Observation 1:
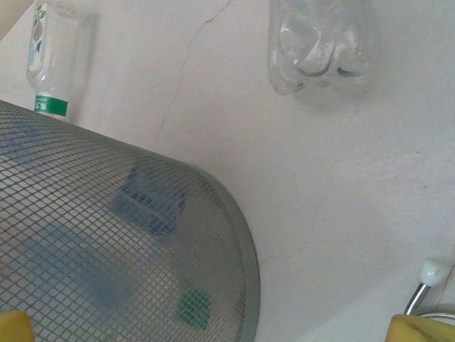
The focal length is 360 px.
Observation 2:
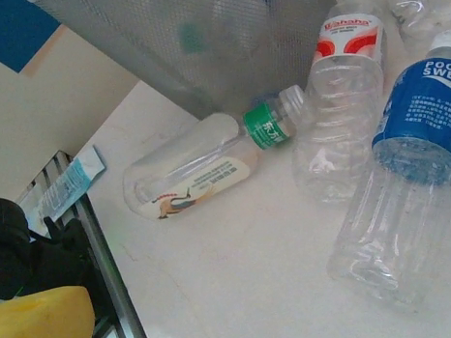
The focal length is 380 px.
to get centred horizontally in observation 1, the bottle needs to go right.
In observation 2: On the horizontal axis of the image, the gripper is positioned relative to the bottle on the left.
